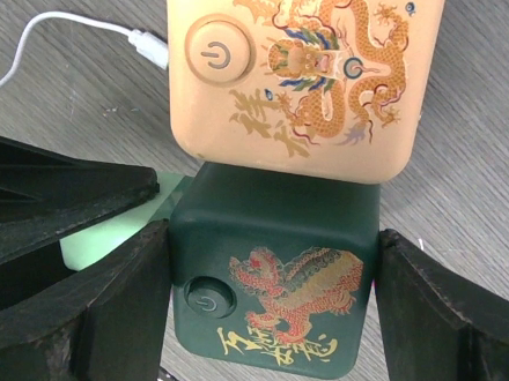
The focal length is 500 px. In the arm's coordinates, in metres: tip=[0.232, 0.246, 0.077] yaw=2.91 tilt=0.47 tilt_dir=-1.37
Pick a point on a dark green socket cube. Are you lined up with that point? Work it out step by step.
Dark green socket cube: pixel (278, 229)
Going straight down, the gripper lands at: (275, 237)
Gap right in the picture ≈ 0.005 m
Gap up in the picture ≈ 0.014 m
Picture right, in the arm's axes = (cos(yaw), sin(yaw)) = (cos(2.91), sin(2.91)) = (-0.973, 0.230)
Picture up, in the arm's axes = (-sin(yaw), cos(yaw)) = (-0.230, -0.973)
Move = gap right * picture right + gap up * picture up = 0.005 * (-0.973, 0.230) + 0.014 * (-0.230, -0.973) = (-0.008, -0.012) m
Target = tip + move = (0.232, 0.246) + (-0.008, -0.012) = (0.224, 0.234) m
Length of the move = sqrt((-0.008)^2 + (-0.012)^2) = 0.014 m
Lined up (within 0.02 m)? 0.014 < 0.02, so yes
